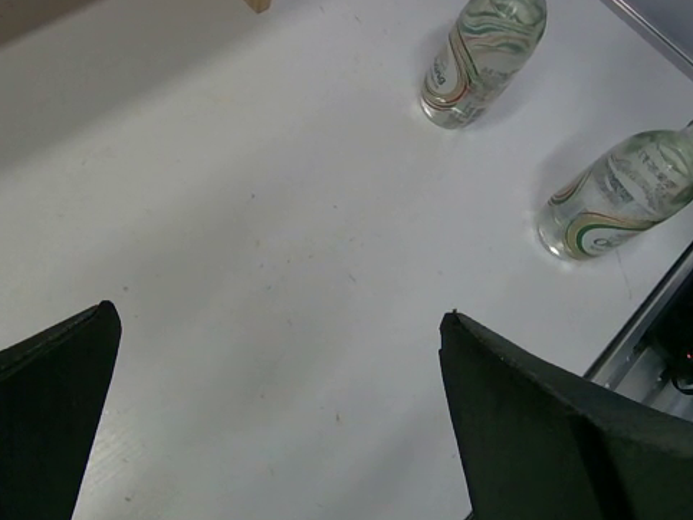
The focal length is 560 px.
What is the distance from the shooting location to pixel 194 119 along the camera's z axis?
463 millimetres

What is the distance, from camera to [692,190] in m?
0.397

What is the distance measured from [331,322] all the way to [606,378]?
0.228 meters

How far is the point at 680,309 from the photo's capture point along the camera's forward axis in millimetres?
496

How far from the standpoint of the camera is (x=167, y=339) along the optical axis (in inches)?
15.45

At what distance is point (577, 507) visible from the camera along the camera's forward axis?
0.079m

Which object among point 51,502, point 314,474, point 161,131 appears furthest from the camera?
point 161,131

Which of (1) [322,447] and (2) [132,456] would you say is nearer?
(2) [132,456]

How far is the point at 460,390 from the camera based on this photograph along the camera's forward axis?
5.24 inches

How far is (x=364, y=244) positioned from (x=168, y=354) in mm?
176

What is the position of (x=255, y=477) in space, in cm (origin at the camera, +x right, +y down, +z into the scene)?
(-6.2, 14.7, 37.5)

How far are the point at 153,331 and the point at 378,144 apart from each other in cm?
25.1

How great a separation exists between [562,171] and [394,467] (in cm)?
31.8

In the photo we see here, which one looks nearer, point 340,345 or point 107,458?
point 107,458

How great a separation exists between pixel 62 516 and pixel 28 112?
407mm

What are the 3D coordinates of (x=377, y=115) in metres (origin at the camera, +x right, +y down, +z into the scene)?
(0.027, -0.131, 0.512)

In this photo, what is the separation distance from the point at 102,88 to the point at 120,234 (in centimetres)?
13.5

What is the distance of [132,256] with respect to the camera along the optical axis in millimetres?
407

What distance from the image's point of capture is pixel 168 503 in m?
0.356

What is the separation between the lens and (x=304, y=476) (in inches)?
15.11

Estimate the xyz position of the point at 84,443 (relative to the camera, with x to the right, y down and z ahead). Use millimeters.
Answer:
(-60, 42, 123)

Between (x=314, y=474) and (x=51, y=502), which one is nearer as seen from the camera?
(x=51, y=502)

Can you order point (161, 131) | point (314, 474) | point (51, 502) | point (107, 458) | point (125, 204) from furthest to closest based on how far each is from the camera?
point (161, 131), point (125, 204), point (314, 474), point (107, 458), point (51, 502)
